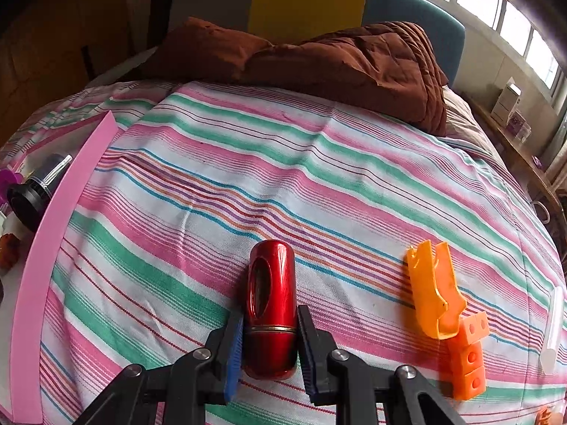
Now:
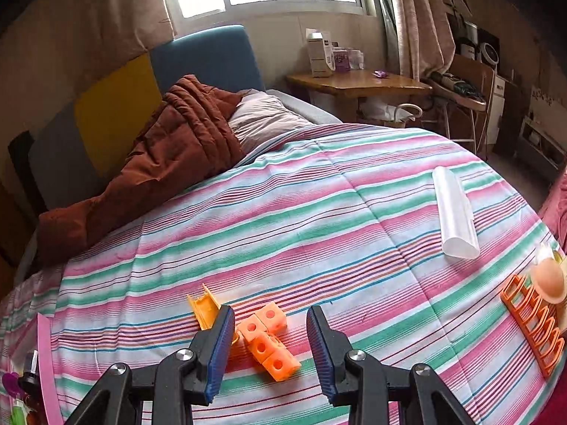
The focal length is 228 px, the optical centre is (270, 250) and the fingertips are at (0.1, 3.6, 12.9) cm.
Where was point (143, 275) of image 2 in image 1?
[329, 162]
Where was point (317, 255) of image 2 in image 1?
[499, 289]
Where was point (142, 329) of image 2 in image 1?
[311, 232]
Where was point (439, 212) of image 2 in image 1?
[549, 322]
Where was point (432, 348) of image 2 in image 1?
[509, 422]
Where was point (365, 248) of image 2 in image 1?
[519, 310]
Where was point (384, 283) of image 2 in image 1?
[518, 349]
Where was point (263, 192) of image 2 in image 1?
[470, 188]
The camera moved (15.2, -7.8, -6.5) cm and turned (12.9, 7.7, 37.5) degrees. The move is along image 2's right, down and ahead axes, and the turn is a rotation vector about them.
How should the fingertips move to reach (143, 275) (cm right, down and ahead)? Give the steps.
In image 1: (329, 162)
Lens distortion: too large to triangulate
Depth by eye: about 27.1 cm
Right of the camera: about -16.9 cm
Down from the camera: about 3.3 cm
Offset = (right, down, depth) - fingertips = (-16.9, 3.3, 27.1) - (0.1, 3.6, 12.9) = (-17.0, -0.3, 14.2) cm
Is that point where the fingertips would close? no
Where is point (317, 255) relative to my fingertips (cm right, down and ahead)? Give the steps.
In image 1: (499, 289)
Lens distortion: too large to triangulate
Depth by eye: about 24.1 cm
Right of the camera = (x - centre x) * depth / focal length = (317 - 270) * 24.1 / 228 = 5.0 cm
Down from the camera = (y - centre y) * depth / focal length = (255 - 250) * 24.1 / 228 = 0.5 cm
Offset = (right, down, depth) - fingertips = (5.0, 0.5, 24.1) - (0.1, 3.6, 12.9) = (4.9, -3.1, 11.2) cm
Is that point where the fingertips would close? no
